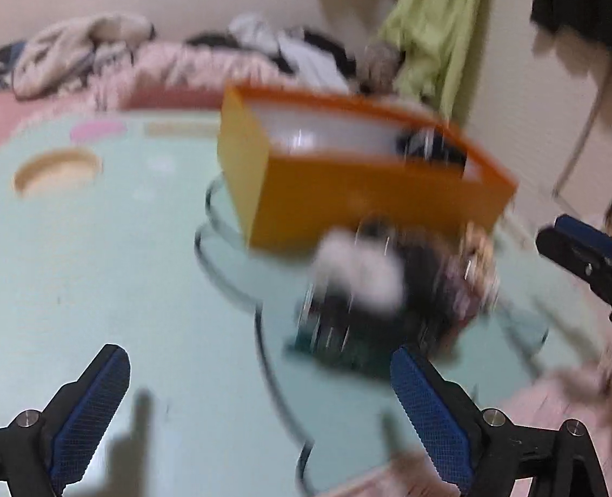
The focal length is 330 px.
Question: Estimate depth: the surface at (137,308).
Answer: 14.5 cm

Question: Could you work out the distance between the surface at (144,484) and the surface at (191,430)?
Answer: 3.0 cm

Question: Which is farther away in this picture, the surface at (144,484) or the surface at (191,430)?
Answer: The surface at (191,430)

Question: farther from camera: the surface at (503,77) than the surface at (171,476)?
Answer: Yep

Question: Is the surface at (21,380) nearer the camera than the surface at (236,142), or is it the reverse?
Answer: The surface at (21,380)

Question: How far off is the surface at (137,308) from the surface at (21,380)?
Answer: 6.9 cm

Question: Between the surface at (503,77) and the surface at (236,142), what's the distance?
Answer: 102.4 cm

